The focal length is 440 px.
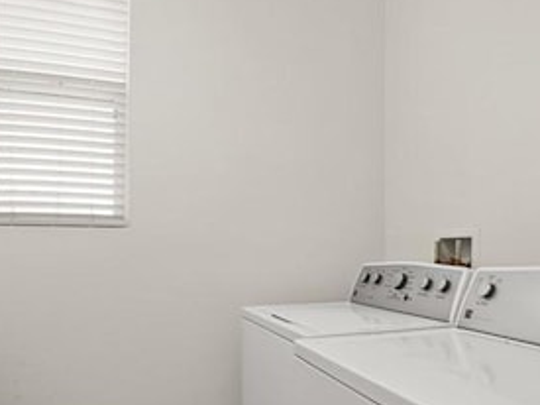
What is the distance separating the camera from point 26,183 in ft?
5.57

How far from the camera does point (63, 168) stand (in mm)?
1752

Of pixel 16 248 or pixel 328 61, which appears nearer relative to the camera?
pixel 16 248

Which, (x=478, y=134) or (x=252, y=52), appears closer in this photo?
(x=478, y=134)

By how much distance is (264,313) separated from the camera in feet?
5.01

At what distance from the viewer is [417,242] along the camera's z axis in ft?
6.19

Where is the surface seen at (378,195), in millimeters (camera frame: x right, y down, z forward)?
(524, -10, 2159)

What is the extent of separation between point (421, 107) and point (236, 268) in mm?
1036

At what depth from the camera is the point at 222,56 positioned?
2.00 meters

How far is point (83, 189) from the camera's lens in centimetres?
176

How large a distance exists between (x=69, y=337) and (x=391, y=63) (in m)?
1.84

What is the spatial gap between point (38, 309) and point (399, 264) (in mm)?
1364

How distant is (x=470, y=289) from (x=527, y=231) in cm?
33

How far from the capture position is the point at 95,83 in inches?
72.2

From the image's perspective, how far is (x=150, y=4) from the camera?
1933 mm

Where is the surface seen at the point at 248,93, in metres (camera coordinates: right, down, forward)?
(-0.09, -0.45, 2.02)

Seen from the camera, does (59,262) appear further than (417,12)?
No

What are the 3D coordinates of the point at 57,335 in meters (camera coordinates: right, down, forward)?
(-0.81, 0.52, 1.66)

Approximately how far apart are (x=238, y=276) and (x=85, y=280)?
611 millimetres

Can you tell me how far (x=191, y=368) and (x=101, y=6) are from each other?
149 centimetres

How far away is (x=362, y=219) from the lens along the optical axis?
212cm
